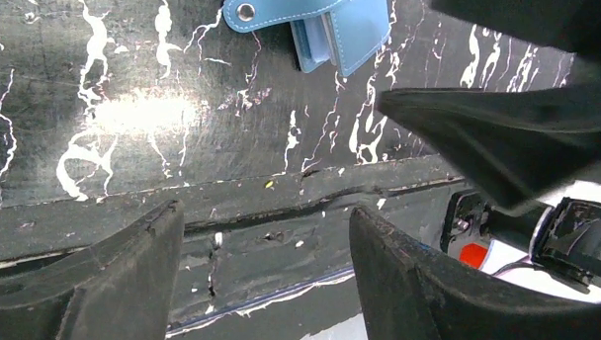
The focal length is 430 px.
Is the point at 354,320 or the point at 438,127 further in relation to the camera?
the point at 354,320

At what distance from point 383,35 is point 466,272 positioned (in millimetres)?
219

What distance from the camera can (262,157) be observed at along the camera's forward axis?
0.279 meters

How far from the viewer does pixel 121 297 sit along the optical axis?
0.090m

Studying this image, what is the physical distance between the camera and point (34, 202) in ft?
0.633

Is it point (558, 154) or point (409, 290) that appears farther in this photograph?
point (558, 154)

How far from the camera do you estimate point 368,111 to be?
1.099ft

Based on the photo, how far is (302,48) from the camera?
26.0 centimetres

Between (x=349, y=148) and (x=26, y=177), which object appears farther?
(x=349, y=148)

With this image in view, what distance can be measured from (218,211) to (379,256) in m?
0.178

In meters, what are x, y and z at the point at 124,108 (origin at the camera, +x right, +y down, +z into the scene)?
(-0.089, -0.031, 0.208)

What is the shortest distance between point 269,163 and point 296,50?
0.075 meters

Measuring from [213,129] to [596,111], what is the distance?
18.0 centimetres

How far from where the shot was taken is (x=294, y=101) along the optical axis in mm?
281

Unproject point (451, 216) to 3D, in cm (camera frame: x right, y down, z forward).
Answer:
(16.5, 5.2, 48.4)

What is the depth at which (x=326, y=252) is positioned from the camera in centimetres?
36.3

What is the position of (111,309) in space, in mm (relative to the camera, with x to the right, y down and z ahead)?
(-38, 28, 84)

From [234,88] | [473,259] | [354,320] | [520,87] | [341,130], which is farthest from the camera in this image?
[473,259]

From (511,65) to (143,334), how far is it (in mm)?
479

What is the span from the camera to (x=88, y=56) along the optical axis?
0.190 meters

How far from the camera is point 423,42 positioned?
1.167 feet

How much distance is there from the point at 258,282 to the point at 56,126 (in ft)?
0.603

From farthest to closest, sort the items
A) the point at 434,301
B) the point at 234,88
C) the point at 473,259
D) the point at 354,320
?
the point at 473,259, the point at 354,320, the point at 234,88, the point at 434,301
